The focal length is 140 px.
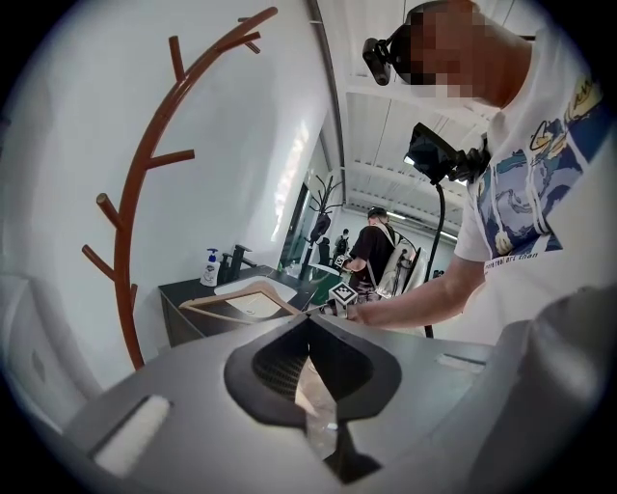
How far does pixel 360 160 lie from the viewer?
2.60 metres

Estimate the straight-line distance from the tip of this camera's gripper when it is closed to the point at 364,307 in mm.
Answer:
322

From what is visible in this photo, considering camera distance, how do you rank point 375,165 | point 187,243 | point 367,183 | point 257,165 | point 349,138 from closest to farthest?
point 187,243 < point 257,165 < point 349,138 < point 375,165 < point 367,183

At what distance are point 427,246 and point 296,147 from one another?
181.26 inches

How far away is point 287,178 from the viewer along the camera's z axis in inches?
42.81

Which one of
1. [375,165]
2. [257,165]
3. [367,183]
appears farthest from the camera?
[367,183]

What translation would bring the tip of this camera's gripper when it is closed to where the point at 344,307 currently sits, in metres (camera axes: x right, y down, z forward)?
(0.087, 0.111, 0.252)

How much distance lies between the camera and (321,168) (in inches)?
92.53

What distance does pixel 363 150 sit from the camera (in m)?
2.26

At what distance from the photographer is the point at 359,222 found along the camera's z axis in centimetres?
388.3

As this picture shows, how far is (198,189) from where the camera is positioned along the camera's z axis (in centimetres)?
46.9

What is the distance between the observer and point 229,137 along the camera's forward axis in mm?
502

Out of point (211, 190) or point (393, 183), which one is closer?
point (211, 190)

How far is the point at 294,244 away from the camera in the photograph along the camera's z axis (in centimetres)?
240.0

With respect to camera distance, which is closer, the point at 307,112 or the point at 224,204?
the point at 224,204

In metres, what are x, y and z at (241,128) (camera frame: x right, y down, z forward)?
(-0.312, -0.541, 0.533)

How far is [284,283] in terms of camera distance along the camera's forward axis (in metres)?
0.93

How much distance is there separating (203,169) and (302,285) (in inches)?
33.91

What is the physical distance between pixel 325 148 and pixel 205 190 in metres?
2.22

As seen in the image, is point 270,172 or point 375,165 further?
point 375,165

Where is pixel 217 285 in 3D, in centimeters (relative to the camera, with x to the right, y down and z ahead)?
(-42.5, 18.5, 60.0)

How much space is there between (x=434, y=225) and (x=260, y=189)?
16.263 feet

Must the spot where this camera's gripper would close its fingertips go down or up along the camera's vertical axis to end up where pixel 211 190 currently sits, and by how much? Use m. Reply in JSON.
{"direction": "up", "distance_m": 0.286}

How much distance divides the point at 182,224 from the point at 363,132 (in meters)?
2.50

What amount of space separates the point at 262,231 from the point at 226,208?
386 millimetres

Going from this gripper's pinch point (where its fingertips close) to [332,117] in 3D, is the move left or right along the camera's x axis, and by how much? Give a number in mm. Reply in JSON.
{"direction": "right", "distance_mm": 282}

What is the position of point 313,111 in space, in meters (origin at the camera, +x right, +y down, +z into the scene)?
(0.046, -1.225, 1.052)
